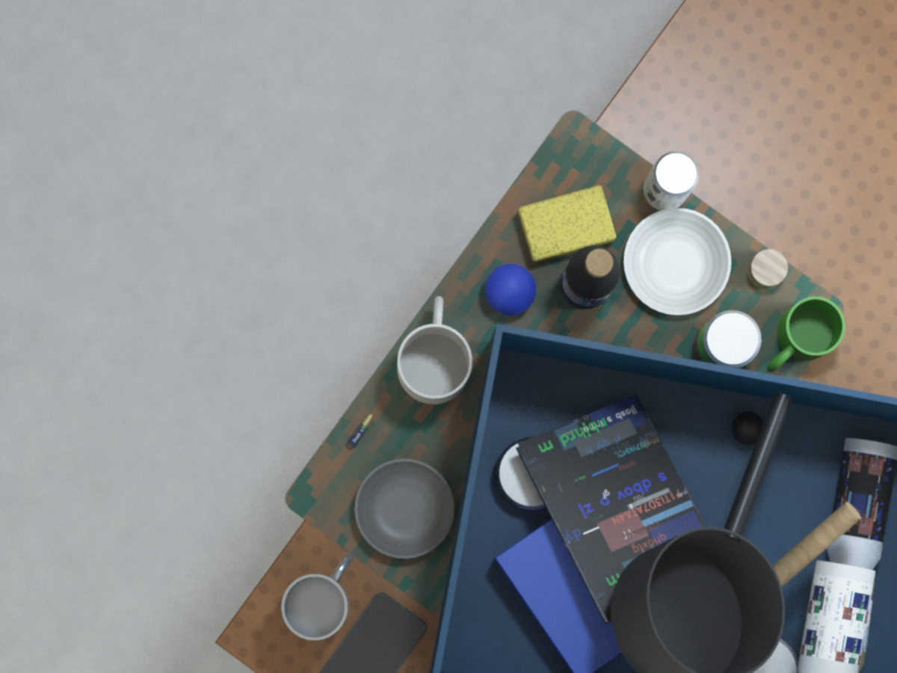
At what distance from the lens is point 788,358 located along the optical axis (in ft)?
11.332

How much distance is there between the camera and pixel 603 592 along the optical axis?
3.301 meters

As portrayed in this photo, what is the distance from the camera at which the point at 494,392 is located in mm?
3440

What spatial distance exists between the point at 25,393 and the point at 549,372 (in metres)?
1.153

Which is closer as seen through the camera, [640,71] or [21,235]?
[640,71]

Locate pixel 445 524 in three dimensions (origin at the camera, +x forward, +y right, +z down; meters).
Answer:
(3.410, -0.004, 0.220)

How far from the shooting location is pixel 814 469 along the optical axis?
3440mm

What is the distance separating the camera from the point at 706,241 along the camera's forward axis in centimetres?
345.5

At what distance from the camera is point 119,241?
4.344 m

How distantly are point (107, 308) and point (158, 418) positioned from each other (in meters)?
0.180

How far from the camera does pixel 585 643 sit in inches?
132.40

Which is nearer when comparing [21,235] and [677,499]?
[677,499]

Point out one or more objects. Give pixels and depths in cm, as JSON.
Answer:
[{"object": "can", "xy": [728, 339], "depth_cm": 333.2}]

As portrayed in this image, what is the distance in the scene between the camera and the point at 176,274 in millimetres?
4341

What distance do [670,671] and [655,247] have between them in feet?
1.791

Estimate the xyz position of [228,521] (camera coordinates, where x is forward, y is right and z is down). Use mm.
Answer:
(4311, -325, 273)

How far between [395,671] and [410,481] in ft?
0.729
